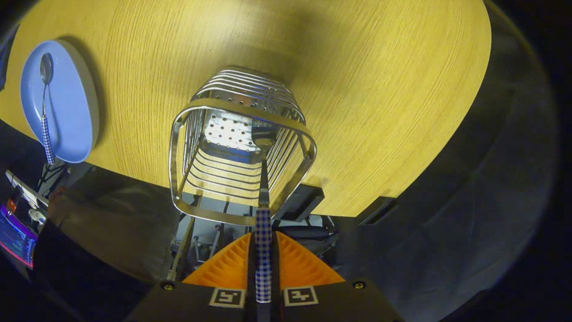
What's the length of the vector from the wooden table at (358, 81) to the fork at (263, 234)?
18.1 centimeters
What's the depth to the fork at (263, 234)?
12.5 centimeters
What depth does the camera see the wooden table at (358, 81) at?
17.9 centimeters
